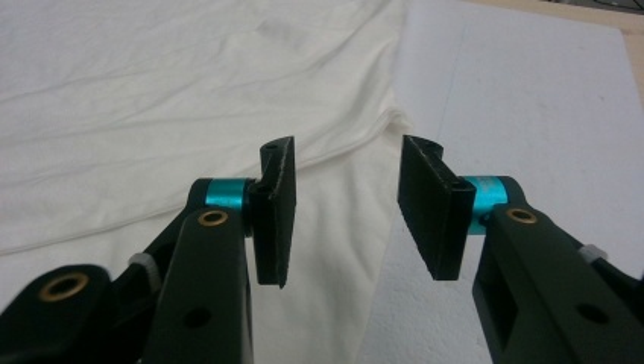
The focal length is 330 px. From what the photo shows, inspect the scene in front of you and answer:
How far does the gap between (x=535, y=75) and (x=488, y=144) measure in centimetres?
9.4

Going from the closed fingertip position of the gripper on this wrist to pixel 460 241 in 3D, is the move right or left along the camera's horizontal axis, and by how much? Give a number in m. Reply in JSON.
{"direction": "right", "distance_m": 0.026}

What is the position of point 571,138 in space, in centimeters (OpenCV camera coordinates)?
(15.6, -2.7, 20.4)

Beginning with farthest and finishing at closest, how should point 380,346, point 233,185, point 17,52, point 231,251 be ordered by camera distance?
point 17,52
point 380,346
point 233,185
point 231,251

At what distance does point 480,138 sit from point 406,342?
133 mm

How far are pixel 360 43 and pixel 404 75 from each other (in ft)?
0.17

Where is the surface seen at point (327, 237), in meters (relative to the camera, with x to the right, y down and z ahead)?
(0.003, 0.026, 0.157)

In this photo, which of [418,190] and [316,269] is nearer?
[418,190]

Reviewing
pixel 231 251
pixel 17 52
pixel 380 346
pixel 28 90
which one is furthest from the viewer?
pixel 17 52

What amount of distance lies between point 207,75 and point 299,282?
17.4 centimetres

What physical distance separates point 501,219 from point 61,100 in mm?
277

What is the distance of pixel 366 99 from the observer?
212 millimetres

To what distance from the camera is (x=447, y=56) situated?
0.26 m

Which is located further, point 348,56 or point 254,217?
point 348,56

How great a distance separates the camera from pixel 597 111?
0.22m

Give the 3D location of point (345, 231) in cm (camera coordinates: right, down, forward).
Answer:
(1.1, 2.4, 15.8)

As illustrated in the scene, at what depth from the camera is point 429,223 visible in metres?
0.09

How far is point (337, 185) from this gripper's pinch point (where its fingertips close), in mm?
62

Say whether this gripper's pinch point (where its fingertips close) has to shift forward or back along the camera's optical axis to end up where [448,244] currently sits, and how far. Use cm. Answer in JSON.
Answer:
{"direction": "back", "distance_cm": 2.8}

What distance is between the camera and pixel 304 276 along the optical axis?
14.6 centimetres

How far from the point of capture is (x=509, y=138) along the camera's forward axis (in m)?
0.20

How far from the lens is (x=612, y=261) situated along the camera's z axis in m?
0.15

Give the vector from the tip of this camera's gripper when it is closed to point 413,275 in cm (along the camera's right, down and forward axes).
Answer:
(3.2, 3.5, 3.3)

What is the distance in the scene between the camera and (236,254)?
63 millimetres

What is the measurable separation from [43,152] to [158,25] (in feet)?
0.51

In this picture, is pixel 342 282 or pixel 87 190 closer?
pixel 342 282

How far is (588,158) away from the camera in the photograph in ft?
0.64
